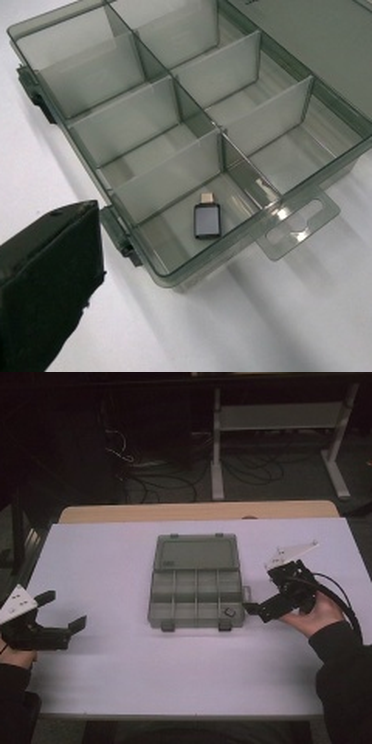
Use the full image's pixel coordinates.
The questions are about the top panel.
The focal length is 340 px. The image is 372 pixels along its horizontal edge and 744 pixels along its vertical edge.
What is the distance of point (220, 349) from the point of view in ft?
0.529

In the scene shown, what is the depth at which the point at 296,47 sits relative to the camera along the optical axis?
0.820 ft

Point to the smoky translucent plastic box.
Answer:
(214, 116)

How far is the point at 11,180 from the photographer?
0.738 feet

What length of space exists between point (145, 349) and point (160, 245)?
0.052 meters

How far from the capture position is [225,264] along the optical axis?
181 millimetres

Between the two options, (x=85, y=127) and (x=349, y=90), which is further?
(x=349, y=90)

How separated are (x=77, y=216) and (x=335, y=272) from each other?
0.466 ft

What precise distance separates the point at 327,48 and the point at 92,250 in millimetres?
240

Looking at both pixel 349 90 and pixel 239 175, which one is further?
pixel 349 90

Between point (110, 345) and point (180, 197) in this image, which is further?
point (180, 197)

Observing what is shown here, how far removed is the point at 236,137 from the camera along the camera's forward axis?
184mm

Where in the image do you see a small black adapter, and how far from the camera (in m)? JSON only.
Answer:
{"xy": [208, 222], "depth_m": 0.184}

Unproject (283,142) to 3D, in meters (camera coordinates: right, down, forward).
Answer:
(0.063, -0.028, 0.211)

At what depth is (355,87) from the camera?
22.4 cm

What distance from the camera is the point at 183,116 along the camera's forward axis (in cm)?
21.6

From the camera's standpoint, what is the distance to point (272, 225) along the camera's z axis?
0.150 meters

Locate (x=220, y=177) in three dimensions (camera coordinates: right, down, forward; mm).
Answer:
(22, -5, 203)
